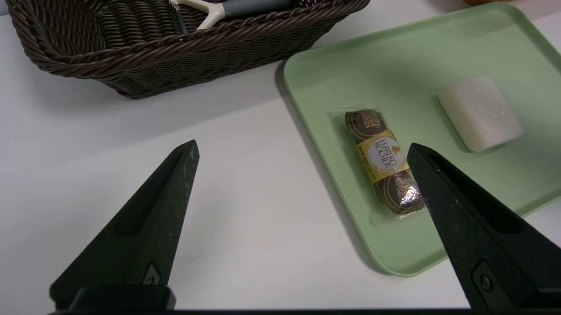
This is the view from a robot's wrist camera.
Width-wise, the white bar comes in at 68 mm.
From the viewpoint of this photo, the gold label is 274 mm away.
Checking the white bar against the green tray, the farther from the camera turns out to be the green tray.
